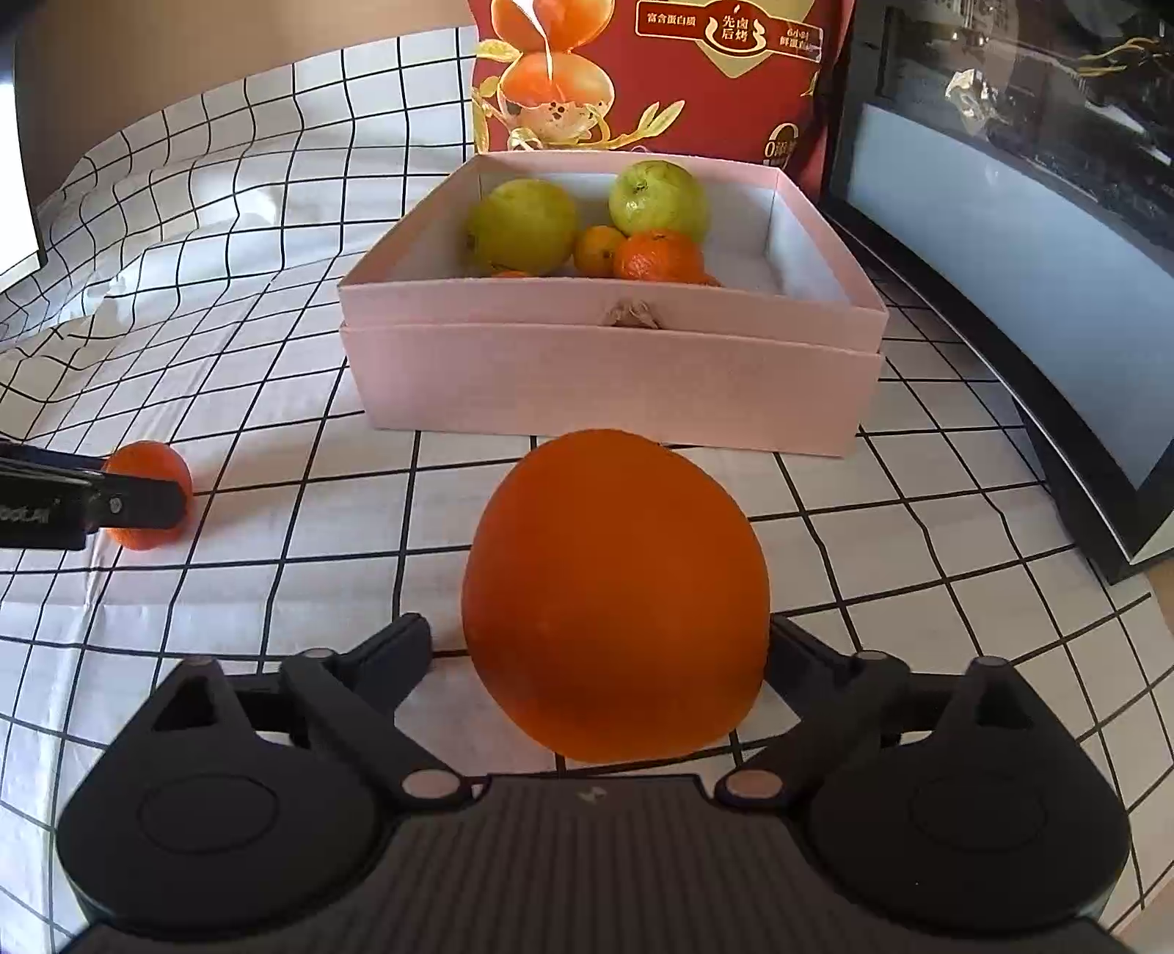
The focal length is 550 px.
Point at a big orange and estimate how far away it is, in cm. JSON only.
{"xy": [617, 594], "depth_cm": 9.2}
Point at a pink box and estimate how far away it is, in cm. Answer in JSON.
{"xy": [764, 362], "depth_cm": 17.9}
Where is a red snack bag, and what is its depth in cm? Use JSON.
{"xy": [695, 78], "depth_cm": 26.1}
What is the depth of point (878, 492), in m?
0.20
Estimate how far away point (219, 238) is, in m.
0.32
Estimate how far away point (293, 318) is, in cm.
29.3
